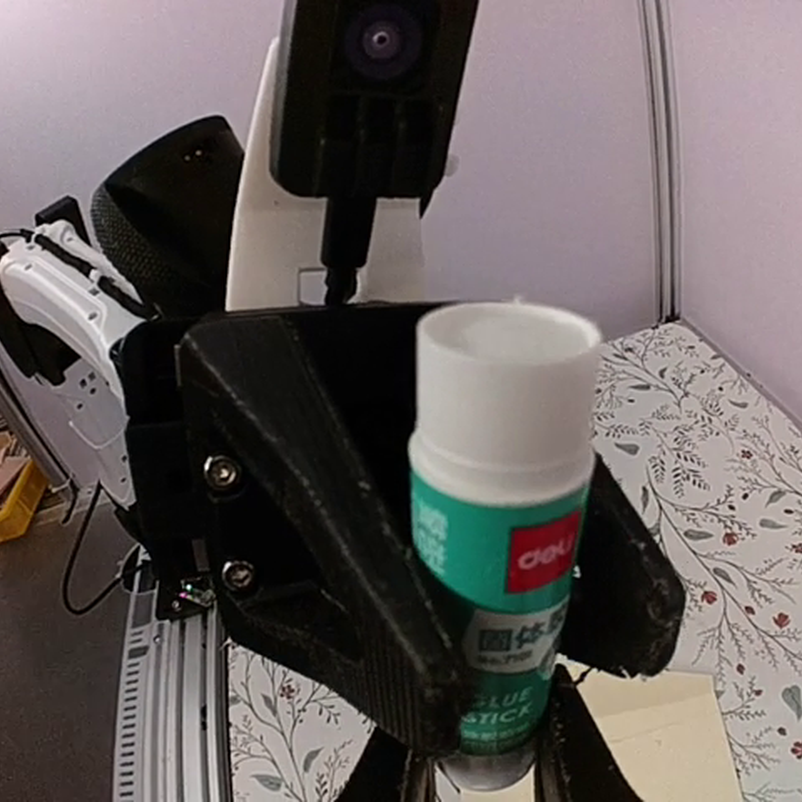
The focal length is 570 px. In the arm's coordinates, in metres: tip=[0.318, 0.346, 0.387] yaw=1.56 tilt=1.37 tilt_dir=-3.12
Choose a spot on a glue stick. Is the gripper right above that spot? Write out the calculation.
Glue stick: pixel (502, 451)
Going straight down, the gripper lands at: (484, 689)
Offset right in the picture ≈ 0.011 m
Offset up in the picture ≈ -0.003 m
Picture right, in the arm's axes = (cos(yaw), sin(yaw)) = (cos(1.56), sin(1.56)) = (0.011, 1.000)
Picture up, in the arm's axes = (-sin(yaw), cos(yaw)) = (-1.000, 0.011)
Move = offset right × picture right + offset up × picture up = 0.011 × (0.011, 1.000) + (-0.003) × (-1.000, 0.011) = (0.003, 0.011) m
Goal = tip + move = (0.318, 0.346) + (0.003, 0.011) = (0.321, 0.357) m
Distance to move = √(0.003² + 0.011²) = 0.011 m
Lined up (within 0.02 m)? 0.011 < 0.02, so yes
